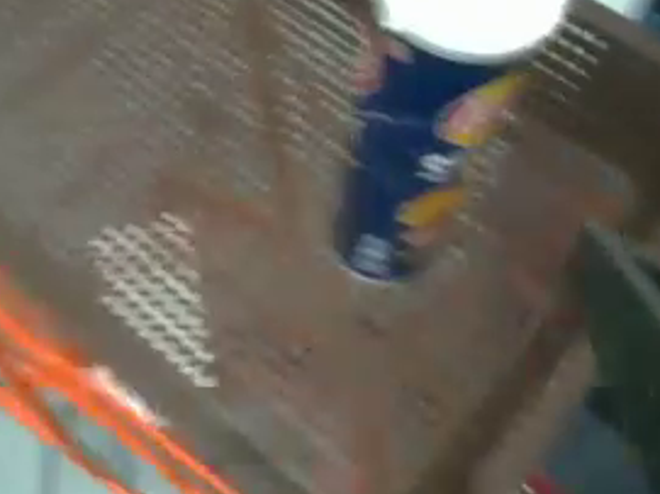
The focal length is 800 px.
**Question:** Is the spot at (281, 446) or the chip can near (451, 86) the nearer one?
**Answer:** The chip can near (451, 86), it seems.

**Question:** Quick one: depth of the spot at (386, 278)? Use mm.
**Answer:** 520 mm from the camera.

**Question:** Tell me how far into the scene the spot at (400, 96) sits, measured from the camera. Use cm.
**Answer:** 37.3 cm from the camera.

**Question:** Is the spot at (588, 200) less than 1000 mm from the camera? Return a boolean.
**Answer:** True

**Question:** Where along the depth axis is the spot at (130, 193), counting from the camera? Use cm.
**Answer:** The spot at (130, 193) sits about 54.4 cm away.

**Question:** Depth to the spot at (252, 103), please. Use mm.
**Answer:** That's 578 mm.

